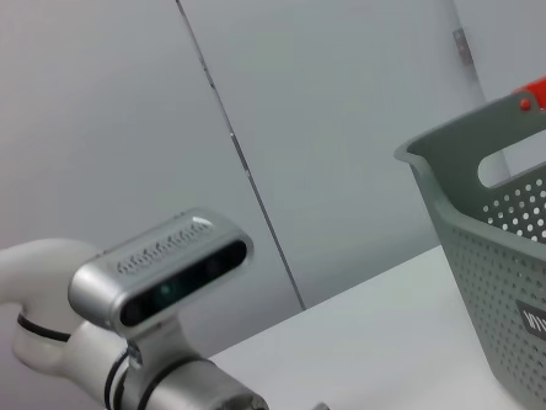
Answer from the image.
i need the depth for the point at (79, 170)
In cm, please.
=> 88.1 cm.
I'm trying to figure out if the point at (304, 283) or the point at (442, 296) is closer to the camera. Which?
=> The point at (442, 296).
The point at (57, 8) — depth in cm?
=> 83.2 cm.
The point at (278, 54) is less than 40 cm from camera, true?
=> No.
